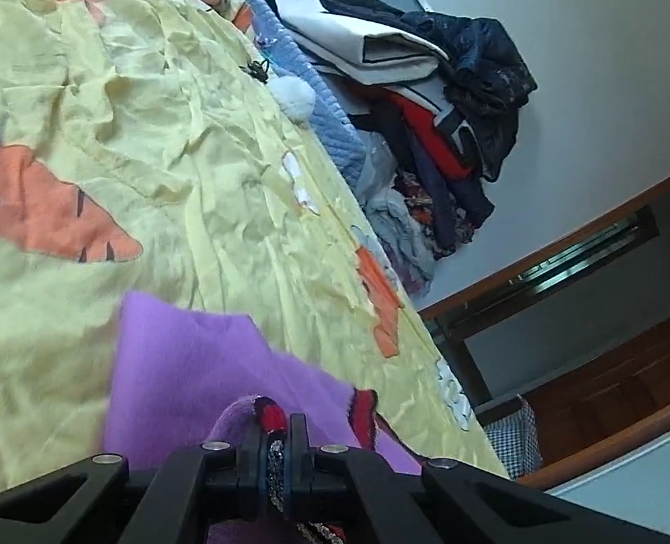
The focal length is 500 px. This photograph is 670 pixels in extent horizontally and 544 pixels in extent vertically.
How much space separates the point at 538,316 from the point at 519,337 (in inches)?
9.24

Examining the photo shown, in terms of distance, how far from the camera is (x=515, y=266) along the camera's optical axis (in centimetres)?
234.4

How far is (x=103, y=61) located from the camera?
24.0cm

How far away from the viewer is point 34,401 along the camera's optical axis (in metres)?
0.129

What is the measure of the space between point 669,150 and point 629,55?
1.616ft

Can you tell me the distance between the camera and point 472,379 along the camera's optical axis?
3.997m

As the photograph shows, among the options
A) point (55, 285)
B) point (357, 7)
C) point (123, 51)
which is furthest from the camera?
point (357, 7)

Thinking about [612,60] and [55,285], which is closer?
[55,285]

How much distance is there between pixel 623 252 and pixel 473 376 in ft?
5.376

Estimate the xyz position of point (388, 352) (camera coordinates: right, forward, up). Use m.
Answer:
(0.050, 0.464, -0.074)

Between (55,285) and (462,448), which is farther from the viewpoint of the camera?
(462,448)

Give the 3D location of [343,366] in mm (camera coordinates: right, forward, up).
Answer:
(6, 353, -67)

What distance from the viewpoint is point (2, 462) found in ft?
0.356

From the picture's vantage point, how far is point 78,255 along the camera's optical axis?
0.574 feet

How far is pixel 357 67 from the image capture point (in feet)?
5.246

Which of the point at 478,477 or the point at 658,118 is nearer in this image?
the point at 478,477

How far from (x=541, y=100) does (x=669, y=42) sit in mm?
802

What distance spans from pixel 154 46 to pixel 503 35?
195.0 centimetres

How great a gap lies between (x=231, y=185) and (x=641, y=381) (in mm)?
2464

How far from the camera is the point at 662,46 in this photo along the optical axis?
1.868 m

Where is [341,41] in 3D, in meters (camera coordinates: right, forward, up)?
(0.036, 1.568, 0.777)

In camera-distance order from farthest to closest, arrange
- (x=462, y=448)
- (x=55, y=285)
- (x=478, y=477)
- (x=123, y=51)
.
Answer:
(x=462, y=448) → (x=123, y=51) → (x=55, y=285) → (x=478, y=477)

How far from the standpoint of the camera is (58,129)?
0.192m
